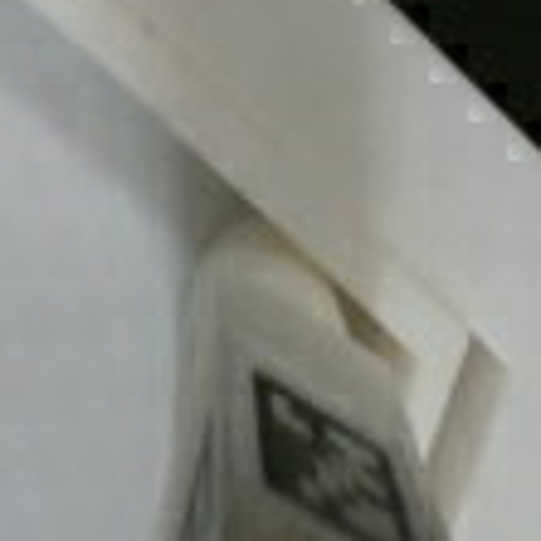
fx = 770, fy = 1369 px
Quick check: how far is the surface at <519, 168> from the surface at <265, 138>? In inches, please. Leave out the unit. 1.7
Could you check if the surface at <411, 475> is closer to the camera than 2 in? no
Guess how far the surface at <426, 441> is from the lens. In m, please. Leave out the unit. 0.133
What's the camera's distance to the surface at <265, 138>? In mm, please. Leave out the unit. 126
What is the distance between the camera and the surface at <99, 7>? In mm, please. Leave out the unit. 122
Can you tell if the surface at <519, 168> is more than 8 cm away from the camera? yes
